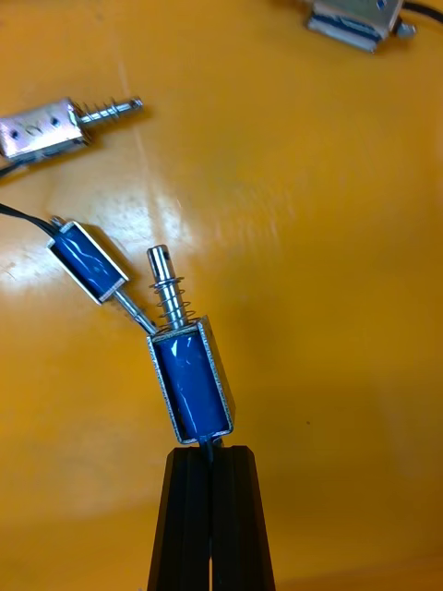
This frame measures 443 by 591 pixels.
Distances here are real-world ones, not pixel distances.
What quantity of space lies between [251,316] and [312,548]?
111 millimetres

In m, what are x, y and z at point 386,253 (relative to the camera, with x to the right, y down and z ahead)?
(0.070, -0.013, 0.146)

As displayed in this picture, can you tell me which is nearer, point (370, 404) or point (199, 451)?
point (199, 451)

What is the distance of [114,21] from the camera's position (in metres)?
0.136

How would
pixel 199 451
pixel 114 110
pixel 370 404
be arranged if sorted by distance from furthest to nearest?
pixel 370 404
pixel 114 110
pixel 199 451

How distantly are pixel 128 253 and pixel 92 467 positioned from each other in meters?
0.096

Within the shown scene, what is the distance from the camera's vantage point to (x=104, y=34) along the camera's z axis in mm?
137

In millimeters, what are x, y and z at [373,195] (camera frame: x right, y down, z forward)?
(64, -36, 143)

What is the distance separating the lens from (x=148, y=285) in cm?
14.9

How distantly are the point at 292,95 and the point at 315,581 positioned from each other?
0.690ft

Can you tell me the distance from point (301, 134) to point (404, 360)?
0.102 meters

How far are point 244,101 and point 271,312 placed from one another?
8.4 cm

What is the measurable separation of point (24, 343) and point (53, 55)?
0.378ft

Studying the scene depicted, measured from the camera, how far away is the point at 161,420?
156mm

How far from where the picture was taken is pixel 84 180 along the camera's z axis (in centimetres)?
14.4

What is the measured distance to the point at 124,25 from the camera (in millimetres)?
136

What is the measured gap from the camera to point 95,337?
15.2 centimetres

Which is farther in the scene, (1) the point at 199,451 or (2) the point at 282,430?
(2) the point at 282,430

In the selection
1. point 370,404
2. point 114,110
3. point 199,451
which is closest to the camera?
point 199,451

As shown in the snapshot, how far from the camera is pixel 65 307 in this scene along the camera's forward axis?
15.0 cm

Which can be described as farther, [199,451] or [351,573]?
[351,573]

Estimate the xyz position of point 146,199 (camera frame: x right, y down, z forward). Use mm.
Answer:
(-26, -35, 145)

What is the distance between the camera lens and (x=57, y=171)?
14.3 centimetres
